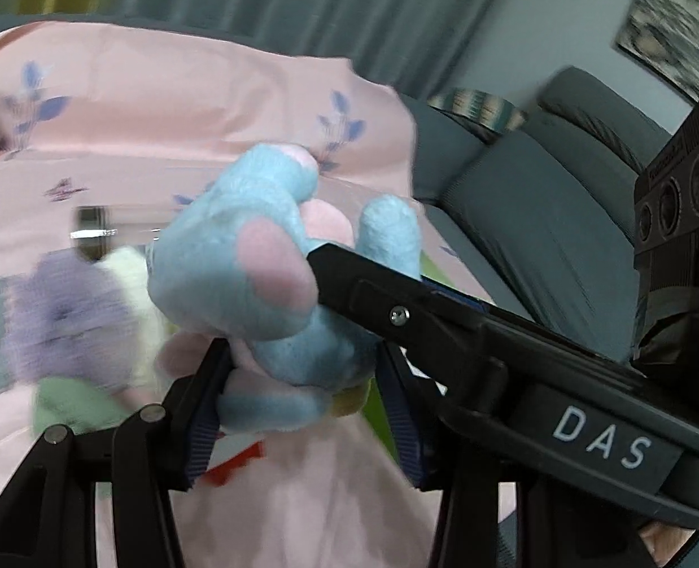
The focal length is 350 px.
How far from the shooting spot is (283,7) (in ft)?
2.594

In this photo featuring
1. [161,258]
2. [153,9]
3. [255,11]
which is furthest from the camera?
[255,11]

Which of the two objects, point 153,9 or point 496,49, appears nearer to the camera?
point 153,9

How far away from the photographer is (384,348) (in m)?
0.112

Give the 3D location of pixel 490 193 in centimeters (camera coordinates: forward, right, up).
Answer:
(86.6, 39.0, 23.6)

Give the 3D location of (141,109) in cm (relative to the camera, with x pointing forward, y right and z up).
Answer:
(43.6, -33.4, 28.2)

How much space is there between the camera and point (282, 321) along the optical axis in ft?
0.282

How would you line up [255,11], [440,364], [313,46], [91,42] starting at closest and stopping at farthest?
[440,364] < [91,42] < [255,11] < [313,46]

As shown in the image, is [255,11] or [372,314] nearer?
[372,314]

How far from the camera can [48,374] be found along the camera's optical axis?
0.569ft

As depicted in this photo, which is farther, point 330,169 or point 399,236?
point 330,169

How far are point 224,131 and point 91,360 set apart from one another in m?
0.492

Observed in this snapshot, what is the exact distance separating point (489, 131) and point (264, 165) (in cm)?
113.9

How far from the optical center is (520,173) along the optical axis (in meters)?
0.848

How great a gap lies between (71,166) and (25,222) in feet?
0.456

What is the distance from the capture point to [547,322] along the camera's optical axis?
741mm

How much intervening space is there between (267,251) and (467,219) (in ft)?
2.940

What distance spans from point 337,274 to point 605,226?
3.137 ft

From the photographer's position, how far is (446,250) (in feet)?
2.464

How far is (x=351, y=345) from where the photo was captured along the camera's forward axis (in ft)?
0.364

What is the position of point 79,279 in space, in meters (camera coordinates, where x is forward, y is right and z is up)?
(0.195, -0.193, -0.001)

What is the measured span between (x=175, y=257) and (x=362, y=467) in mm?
277

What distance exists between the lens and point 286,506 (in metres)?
0.237
